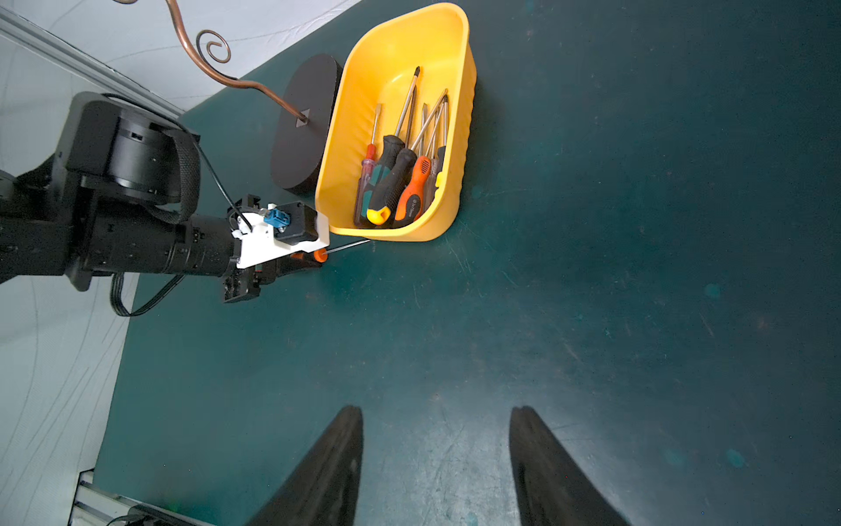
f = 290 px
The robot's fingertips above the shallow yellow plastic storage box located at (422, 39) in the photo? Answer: No.
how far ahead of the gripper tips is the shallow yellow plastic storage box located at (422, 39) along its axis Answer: Approx. 37.9 centimetres.
